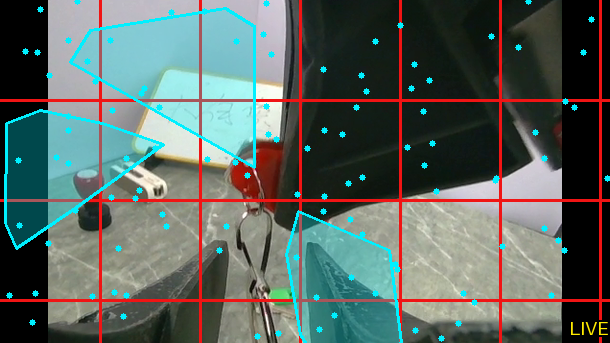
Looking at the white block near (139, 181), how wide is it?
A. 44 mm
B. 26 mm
A.
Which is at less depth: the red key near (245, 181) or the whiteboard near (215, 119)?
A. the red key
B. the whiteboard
A.
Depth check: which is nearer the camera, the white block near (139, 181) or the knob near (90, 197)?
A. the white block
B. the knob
B.
